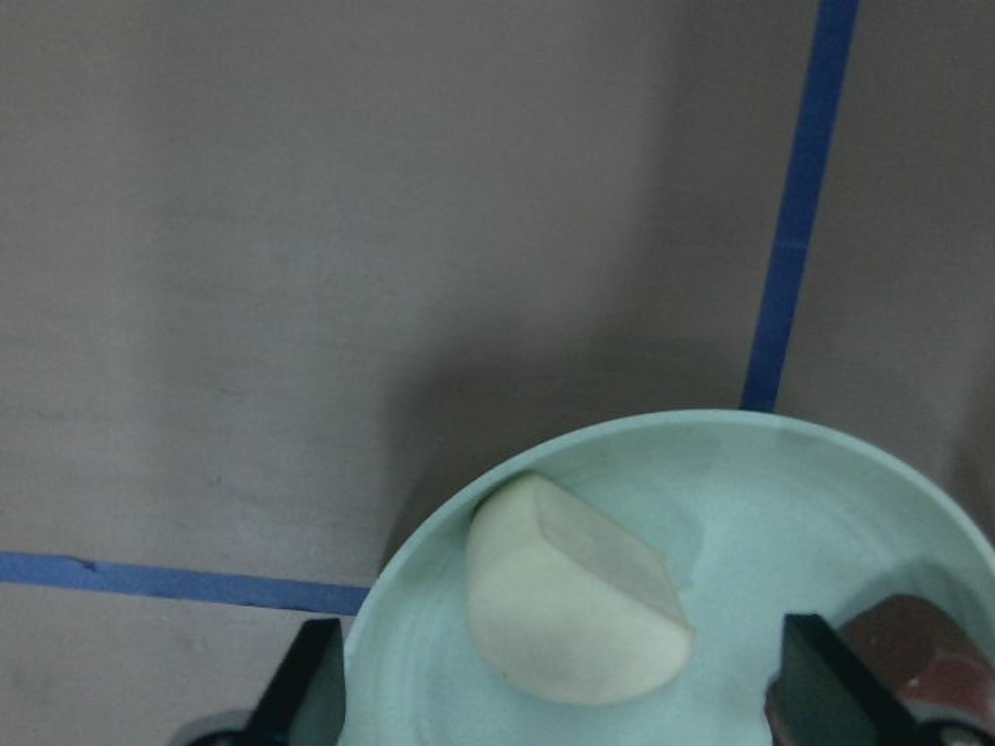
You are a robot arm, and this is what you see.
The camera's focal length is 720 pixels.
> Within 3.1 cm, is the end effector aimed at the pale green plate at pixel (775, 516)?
No
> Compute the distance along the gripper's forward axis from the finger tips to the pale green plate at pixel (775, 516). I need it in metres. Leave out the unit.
0.052
